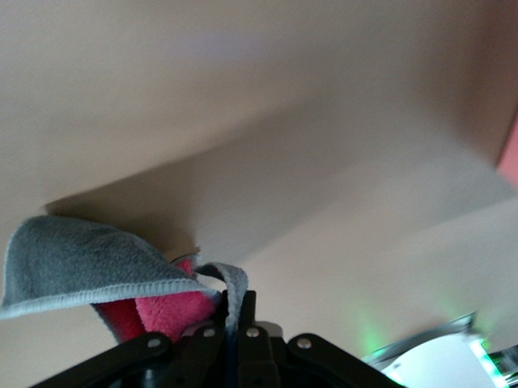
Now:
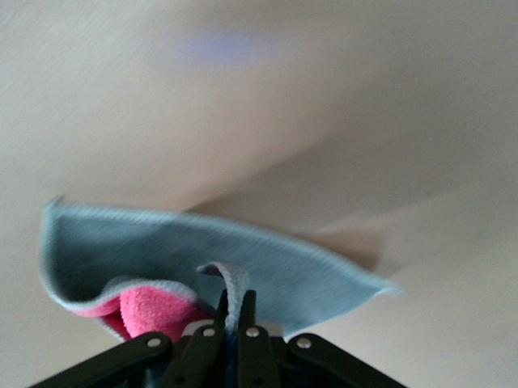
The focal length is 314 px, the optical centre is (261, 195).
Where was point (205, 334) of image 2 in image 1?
on the gripper
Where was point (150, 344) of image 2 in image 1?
on the gripper
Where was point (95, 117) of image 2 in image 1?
out of view
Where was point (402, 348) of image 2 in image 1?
hidden
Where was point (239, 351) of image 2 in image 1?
on the gripper
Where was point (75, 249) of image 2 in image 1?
out of view
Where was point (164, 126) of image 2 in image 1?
out of view
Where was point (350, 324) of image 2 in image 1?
hidden
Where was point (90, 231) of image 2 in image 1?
out of view
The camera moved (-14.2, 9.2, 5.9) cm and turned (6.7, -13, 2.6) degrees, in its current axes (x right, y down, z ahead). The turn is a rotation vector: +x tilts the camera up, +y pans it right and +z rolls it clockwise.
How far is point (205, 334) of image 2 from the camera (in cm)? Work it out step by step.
Match in image 1: it moves with the camera, so can't triangulate
Depth ≈ 11.6 cm
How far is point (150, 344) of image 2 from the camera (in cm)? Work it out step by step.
Match in image 1: it moves with the camera, so can't triangulate
Depth ≈ 10.8 cm
